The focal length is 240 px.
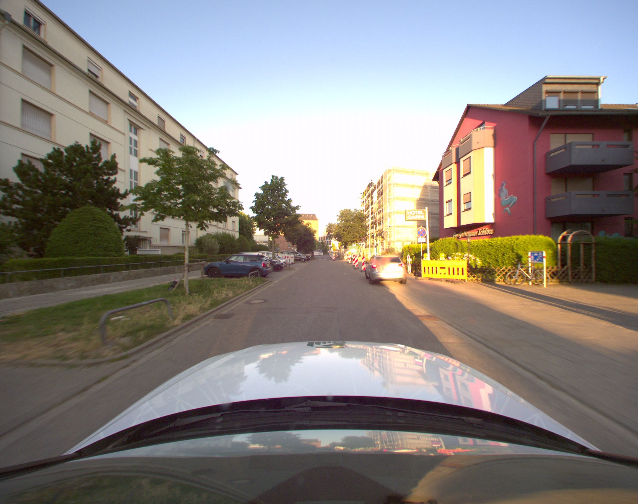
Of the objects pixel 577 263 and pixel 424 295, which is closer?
pixel 424 295

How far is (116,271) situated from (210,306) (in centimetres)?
822

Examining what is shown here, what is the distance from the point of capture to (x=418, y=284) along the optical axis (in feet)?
37.2

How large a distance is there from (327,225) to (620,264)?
42.5m

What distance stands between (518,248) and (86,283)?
19.3 m

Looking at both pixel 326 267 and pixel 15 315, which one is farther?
pixel 326 267

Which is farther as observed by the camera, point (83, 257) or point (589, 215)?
point (589, 215)

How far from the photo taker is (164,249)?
24760 mm

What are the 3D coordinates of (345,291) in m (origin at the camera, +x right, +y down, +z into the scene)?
(0.89, 1.63, 9.50)

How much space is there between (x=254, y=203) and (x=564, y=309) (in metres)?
19.8

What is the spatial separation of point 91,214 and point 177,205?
25.6 feet

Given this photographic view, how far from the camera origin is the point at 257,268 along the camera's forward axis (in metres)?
13.6

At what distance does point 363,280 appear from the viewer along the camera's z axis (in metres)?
13.7

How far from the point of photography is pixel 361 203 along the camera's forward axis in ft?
188

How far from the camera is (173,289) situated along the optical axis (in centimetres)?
868

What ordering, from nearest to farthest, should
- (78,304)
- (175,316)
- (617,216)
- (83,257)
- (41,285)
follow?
(175,316) → (78,304) → (41,285) → (83,257) → (617,216)

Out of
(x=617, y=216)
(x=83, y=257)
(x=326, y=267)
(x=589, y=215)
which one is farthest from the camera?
(x=326, y=267)

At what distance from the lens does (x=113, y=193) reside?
44.1 feet

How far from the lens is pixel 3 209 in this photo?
36.9ft

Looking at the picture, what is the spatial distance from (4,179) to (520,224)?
29.8 m

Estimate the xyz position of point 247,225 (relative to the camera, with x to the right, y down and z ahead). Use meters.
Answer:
(-18.64, -5.96, 58.21)

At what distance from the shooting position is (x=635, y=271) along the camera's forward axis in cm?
1047

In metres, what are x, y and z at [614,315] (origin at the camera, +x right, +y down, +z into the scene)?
(6.75, 1.50, 5.54)
